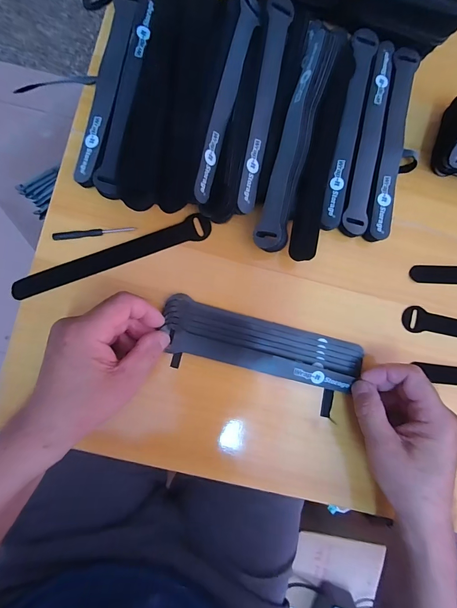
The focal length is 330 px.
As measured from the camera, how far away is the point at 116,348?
30.4 centimetres

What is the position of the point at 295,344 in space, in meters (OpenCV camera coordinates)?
(0.067, 0.040, 0.326)

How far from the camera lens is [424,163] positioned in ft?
1.100

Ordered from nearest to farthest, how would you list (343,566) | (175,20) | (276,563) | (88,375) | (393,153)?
(88,375)
(175,20)
(393,153)
(276,563)
(343,566)

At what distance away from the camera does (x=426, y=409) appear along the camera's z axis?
26.3 cm

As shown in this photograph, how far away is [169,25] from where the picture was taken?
0.916ft

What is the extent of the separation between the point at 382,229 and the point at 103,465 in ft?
1.400

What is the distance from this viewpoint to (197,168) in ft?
0.926

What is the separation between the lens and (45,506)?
394mm

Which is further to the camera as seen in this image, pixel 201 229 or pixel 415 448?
pixel 201 229

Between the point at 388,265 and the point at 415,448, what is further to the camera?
the point at 388,265

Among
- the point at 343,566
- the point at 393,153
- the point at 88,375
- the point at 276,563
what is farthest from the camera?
the point at 343,566

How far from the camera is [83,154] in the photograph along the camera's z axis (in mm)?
307

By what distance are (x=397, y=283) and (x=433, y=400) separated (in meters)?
0.124

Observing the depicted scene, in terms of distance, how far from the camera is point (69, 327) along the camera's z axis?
25.0 cm

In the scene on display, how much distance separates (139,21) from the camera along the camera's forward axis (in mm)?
313

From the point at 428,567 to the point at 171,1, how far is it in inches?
20.00

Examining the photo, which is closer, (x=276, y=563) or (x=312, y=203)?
(x=312, y=203)

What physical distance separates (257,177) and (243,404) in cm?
41.2

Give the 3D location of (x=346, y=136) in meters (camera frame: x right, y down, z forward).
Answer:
(0.115, -0.164, 0.313)

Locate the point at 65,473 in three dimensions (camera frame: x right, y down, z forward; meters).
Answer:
(-0.196, 0.204, 0.404)

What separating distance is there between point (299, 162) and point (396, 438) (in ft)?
0.835

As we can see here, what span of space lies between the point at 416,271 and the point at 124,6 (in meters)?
0.391
